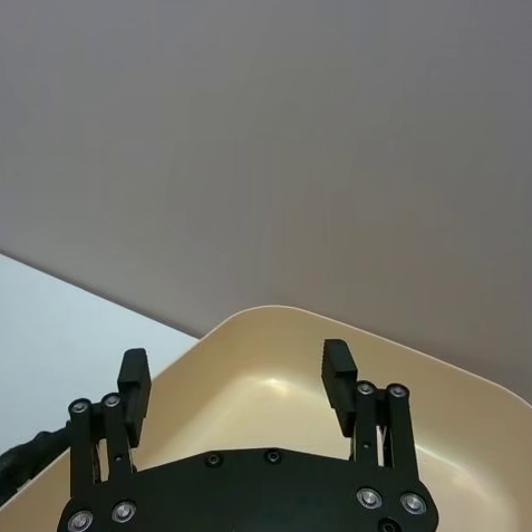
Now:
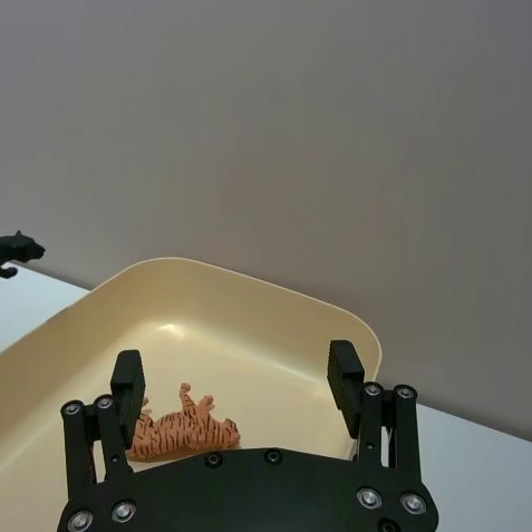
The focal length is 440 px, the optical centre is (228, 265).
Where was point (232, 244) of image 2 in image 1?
[352, 294]
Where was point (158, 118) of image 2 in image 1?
[272, 150]
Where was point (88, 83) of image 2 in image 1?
[192, 111]
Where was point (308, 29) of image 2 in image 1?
[480, 42]
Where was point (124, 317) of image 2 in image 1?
[224, 370]
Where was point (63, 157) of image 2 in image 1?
[159, 191]
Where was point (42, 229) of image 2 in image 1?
[133, 263]
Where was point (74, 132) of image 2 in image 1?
[173, 164]
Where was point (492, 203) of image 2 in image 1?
out of view
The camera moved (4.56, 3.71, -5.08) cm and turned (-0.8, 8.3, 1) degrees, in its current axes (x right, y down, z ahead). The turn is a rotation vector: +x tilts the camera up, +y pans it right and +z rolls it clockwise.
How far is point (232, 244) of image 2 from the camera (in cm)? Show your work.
Same point in image 1: (352, 294)
Lens distortion: small
With the camera's turn undone = (352, 294) rotated by (0.8, -8.3, -1) degrees = (286, 286)
Parallax in x = 286 − 232 = 54 px
Pixels from centre = 286 − 228 = 58 px
Depth = (focal length × move right − pixels from centre × move ahead) ÷ parallax = (440 × 4.56 − 58 × (-5.08)) ÷ 54 = (2006.4 − (-294.64)) ÷ 54 = 2301.04 ÷ 54 = 42.6 cm
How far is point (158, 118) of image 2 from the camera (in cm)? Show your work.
Same point in image 1: (272, 150)
Lens distortion: small
With the camera's turn undone = (272, 150) rotated by (0.8, -8.3, -1) degrees = (206, 144)
Parallax in x = 206 − 158 = 48 px
Pixels from centre = 206 − 228 = -22 px
Depth = (focal length × move right − pixels from centre × move ahead) ÷ parallax = (440 × 4.56 − (-22) × (-5.08)) ÷ 48 = (2006.4 − 111.76) ÷ 48 = 1894.64 ÷ 48 = 39.5 cm
